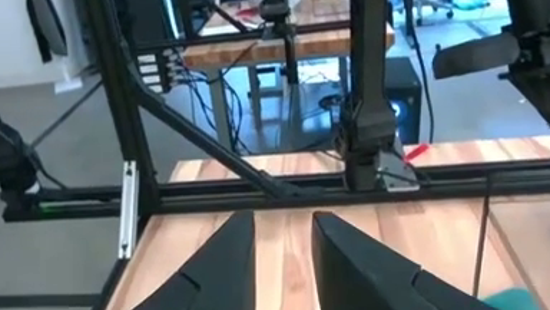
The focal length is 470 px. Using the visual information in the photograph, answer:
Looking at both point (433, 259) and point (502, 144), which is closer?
point (433, 259)

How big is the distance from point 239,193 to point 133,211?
18.3 cm

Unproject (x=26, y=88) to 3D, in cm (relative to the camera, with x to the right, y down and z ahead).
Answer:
(-257.3, -68.9, 468.5)

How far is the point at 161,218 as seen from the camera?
788 mm

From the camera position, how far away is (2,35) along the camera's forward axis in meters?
4.348

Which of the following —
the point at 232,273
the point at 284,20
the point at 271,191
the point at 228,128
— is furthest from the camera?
the point at 228,128

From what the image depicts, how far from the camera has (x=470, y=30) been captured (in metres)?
4.273

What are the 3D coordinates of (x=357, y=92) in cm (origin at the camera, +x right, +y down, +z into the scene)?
(11.6, -8.9, 67.6)

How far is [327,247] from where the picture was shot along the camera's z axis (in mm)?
96

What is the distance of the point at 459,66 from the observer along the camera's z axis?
0.324m

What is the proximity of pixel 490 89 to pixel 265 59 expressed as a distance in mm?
2094

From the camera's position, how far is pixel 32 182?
2.657 feet

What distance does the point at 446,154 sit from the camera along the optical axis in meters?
0.861

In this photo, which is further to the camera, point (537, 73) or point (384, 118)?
point (384, 118)

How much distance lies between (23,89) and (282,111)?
3183 millimetres

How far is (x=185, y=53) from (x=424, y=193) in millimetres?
1288

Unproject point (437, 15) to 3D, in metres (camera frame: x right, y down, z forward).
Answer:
(1.638, -1.414, 4.805)

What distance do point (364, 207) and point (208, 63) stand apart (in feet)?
3.931

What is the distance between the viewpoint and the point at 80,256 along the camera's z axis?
211.6 cm

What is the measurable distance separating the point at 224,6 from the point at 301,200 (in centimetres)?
187.2

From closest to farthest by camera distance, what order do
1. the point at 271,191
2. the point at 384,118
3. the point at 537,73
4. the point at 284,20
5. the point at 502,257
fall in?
the point at 537,73 → the point at 502,257 → the point at 384,118 → the point at 271,191 → the point at 284,20

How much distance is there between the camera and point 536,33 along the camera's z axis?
0.333m
